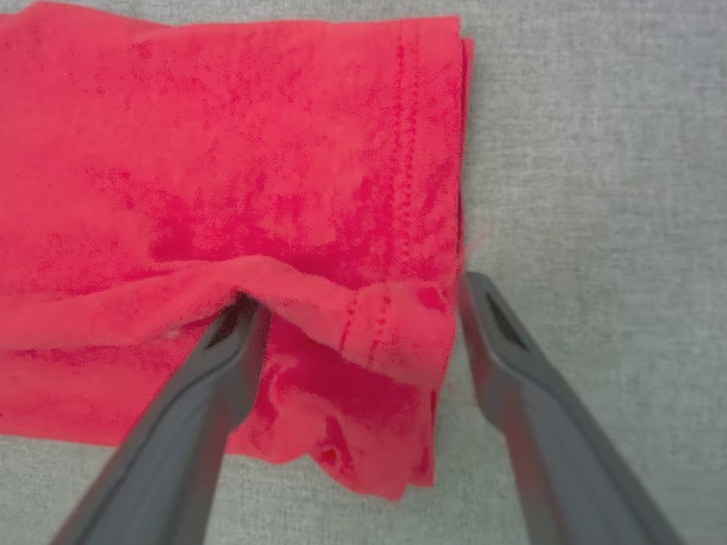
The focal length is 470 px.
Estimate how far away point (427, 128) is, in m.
0.133
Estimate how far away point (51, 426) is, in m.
0.150
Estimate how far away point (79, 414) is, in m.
0.148
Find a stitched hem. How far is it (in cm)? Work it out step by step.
Pixel: (433, 139)
Endpoints: (406, 147), (461, 152)
Apparent span = √((461 - 406)² + (152 - 147)²) = 55 px
True span ≈ 1.6 cm
Distance = focal length × true span / apparent span = 470 × 1.6 / 55 = 13.7 cm
